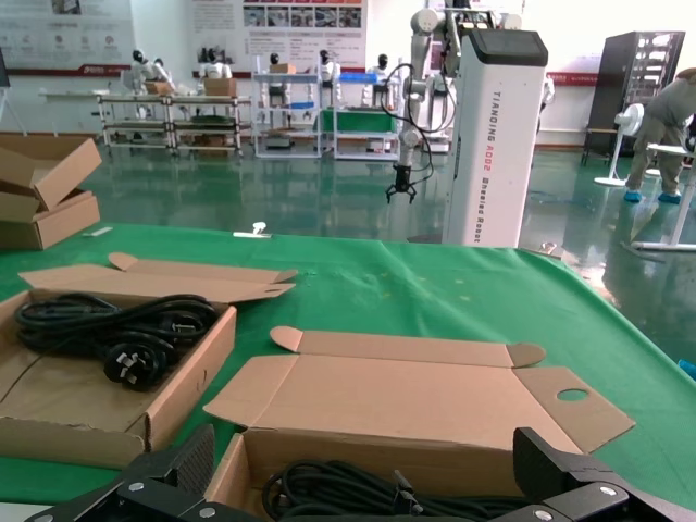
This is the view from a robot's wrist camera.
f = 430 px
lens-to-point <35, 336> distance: 0.4 m
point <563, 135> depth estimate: 5.7 m
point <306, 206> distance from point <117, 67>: 4.0 m
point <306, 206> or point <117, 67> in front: Point <306, 206>
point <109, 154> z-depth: 5.3 m
